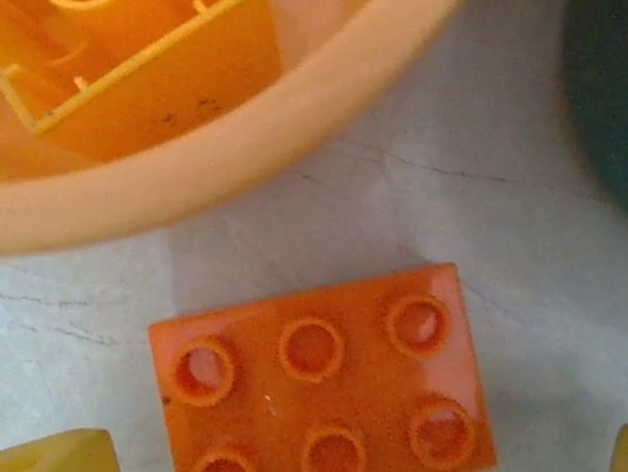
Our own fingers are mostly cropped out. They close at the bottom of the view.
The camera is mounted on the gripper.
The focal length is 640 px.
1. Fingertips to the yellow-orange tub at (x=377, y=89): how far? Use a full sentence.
Distance from the claw tips to the yellow-orange tub at (x=377, y=89) is estimated at 6.1 cm.
